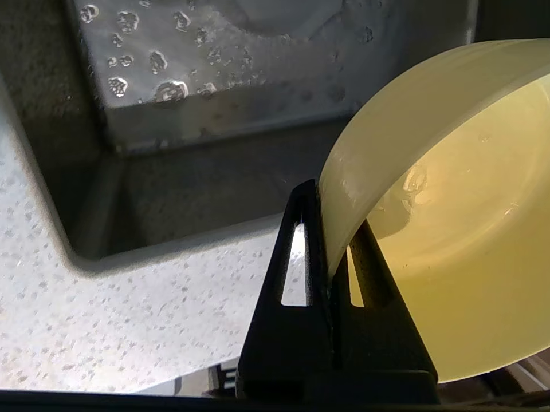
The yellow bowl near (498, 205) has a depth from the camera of 6 inches.
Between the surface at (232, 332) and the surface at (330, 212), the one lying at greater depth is the surface at (232, 332).
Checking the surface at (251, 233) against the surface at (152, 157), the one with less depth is the surface at (251, 233).
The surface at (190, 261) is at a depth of 9 inches.
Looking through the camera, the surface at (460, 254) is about 6 inches away.
